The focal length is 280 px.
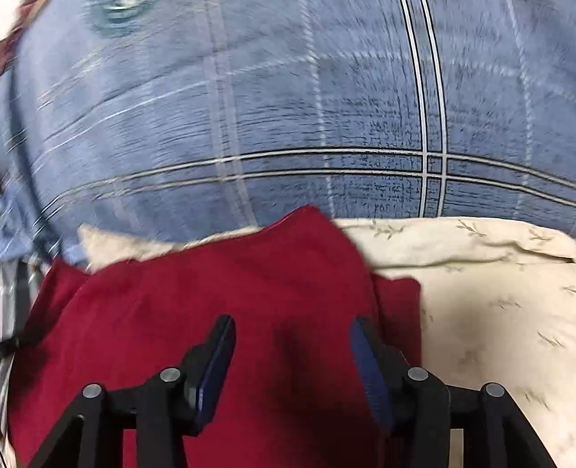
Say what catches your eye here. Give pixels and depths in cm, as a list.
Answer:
- red garment (194, 301): 18.1 cm
- cream cloth (510, 301): 14.3 cm

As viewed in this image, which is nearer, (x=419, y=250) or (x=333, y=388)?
(x=333, y=388)

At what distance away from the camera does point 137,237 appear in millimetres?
289

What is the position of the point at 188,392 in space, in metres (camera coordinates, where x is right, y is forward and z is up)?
(-0.029, 0.068, -0.046)

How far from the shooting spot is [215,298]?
0.584 feet

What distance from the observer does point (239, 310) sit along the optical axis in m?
0.165

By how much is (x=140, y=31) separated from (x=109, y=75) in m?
0.060

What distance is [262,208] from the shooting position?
23.6cm

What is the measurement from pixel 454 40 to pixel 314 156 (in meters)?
0.141

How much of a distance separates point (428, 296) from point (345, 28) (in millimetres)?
196

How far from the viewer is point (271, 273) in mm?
182

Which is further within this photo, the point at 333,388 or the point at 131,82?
the point at 131,82

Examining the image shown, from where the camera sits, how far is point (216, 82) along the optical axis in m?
0.196

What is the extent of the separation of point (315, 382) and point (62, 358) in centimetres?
21.8

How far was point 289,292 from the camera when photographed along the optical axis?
0.168 metres

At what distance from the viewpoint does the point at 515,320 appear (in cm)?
13.1

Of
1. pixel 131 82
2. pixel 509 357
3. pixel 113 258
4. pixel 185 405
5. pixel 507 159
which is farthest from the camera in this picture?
pixel 113 258

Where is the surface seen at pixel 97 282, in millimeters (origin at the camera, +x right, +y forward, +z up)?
(-185, 221, -44)
